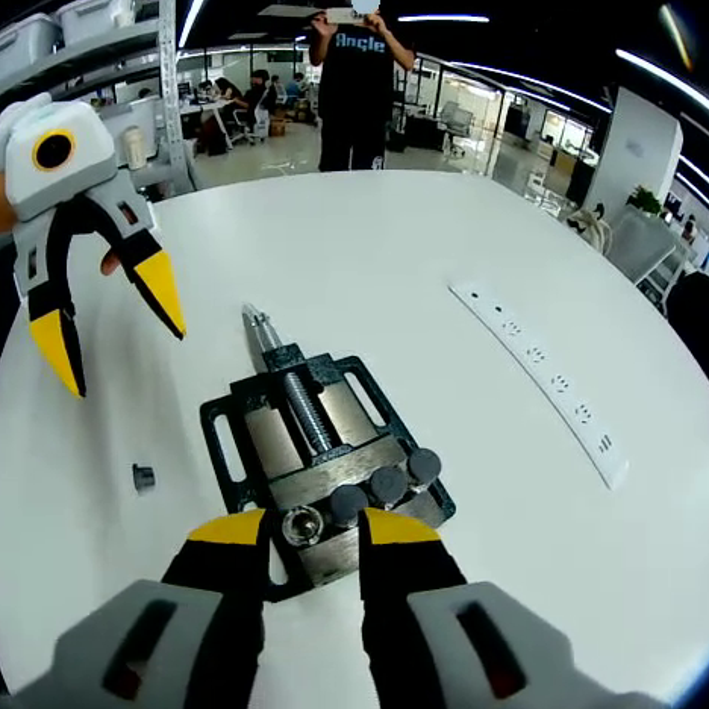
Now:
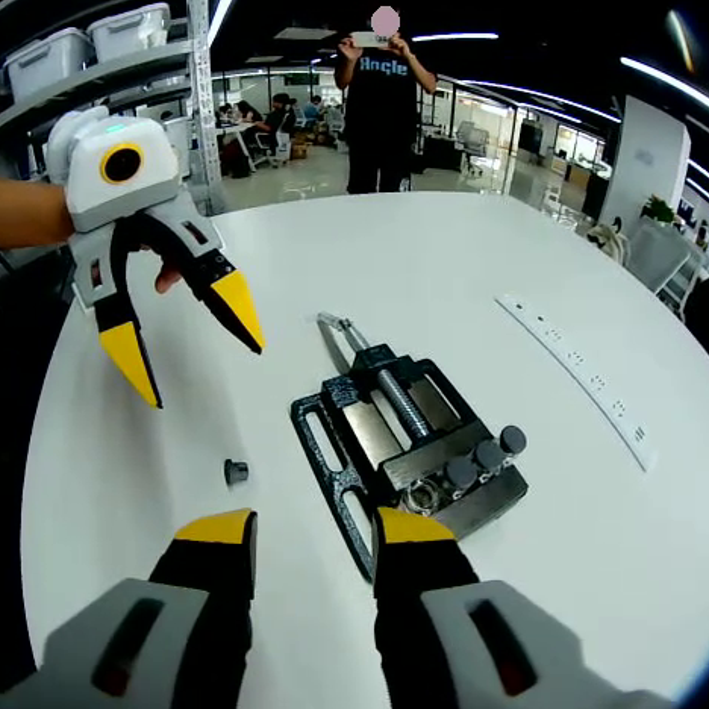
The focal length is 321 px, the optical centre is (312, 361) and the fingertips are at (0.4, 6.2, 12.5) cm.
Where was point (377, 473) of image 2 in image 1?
[267, 492]
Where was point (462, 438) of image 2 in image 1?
[367, 457]
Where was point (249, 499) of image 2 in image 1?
[157, 507]
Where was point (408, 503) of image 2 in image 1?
[288, 530]
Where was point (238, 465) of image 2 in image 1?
[144, 470]
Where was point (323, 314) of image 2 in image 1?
[247, 305]
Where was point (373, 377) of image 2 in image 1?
[279, 381]
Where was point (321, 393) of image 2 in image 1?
[229, 395]
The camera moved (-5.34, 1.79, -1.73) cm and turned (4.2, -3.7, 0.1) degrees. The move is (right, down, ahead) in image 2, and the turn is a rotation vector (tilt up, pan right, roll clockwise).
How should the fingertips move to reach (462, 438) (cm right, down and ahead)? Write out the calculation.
Match in image 1: (367, 457)
Lens distortion: too large to triangulate
Depth ≈ 18.4 cm
Right of the camera ≈ 9.6 cm
Down from the camera ≈ 4.9 cm
From the fingertips = (right, down, depth) - fingertips = (9.6, 4.9, 18.4) - (0.4, 6.2, 12.5) = (9.2, -1.3, 5.9) cm
Would the fingertips close on that exact spot? no
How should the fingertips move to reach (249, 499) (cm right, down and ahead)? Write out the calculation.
Match in image 1: (157, 507)
Lens distortion: too large to triangulate
Depth ≈ 20.4 cm
Right of the camera ≈ -4.3 cm
Down from the camera ≈ 9.5 cm
From the fingertips = (right, down, depth) - fingertips = (-4.3, 9.5, 20.4) - (0.4, 6.2, 12.5) = (-4.7, 3.3, 7.9) cm
Would the fingertips close on that exact spot? no
